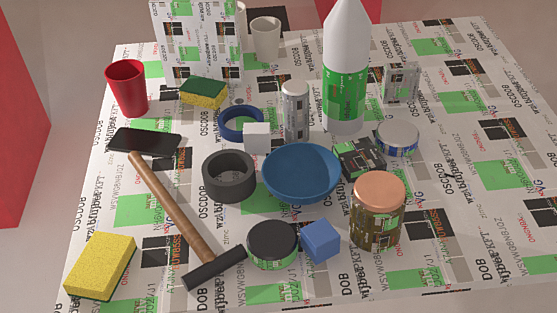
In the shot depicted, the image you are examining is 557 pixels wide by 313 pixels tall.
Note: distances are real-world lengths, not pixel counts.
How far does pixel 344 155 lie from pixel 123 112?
49.3cm

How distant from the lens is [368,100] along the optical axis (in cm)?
119.7

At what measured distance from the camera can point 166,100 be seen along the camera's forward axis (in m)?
1.224

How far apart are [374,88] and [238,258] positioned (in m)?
0.552

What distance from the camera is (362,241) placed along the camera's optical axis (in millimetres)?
882

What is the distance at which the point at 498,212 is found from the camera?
0.949 meters

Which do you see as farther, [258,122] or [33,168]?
[33,168]

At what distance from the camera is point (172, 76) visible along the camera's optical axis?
4.057 feet

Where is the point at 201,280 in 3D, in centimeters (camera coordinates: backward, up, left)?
(-85.2, -19.5, 12.0)

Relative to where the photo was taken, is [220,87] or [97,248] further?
[220,87]

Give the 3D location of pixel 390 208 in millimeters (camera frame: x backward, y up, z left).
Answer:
(-821, -78, -170)

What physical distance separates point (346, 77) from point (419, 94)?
0.880ft

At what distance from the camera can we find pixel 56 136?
259.7 cm

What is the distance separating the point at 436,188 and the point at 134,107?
2.107ft

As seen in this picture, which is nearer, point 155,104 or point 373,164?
point 373,164

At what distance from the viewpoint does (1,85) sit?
7.073ft

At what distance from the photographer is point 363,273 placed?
0.869 meters
